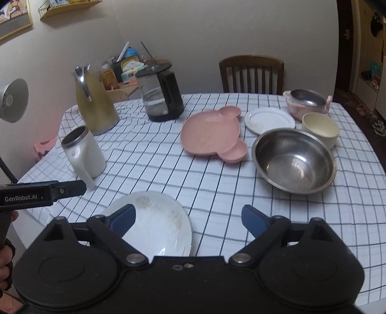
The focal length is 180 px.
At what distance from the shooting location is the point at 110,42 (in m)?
1.03

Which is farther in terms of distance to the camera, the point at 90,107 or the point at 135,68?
the point at 135,68

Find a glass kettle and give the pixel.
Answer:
[160,94]

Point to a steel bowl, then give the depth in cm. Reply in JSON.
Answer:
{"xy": [294, 160], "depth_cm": 38.1}

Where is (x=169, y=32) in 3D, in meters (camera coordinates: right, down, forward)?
(-0.150, -0.974, 1.061)

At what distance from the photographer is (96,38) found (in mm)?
907

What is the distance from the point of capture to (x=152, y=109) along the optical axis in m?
0.60

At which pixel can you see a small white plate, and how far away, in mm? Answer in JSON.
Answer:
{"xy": [269, 119], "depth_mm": 510}

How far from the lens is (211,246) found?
0.947 ft

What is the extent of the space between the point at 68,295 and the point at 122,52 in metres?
1.44

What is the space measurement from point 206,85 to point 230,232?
1.27m

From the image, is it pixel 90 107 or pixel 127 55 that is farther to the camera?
pixel 127 55

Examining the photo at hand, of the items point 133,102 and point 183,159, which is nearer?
point 183,159

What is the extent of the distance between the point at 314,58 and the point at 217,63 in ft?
2.44

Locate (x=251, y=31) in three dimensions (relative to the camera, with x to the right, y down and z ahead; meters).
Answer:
(0.419, -0.895, 0.910)

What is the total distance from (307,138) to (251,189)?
19.4cm

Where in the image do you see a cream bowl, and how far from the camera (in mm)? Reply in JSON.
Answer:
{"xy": [319, 127], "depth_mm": 409}

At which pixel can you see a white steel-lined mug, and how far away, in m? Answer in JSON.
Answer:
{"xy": [83, 154], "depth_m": 0.397}

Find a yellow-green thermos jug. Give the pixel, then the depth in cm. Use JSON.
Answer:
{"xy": [95, 104], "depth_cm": 58.6}

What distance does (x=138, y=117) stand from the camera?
0.68 metres

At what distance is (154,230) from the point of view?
1.069 ft

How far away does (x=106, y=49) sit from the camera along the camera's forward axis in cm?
102.9

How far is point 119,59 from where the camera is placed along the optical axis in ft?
3.51
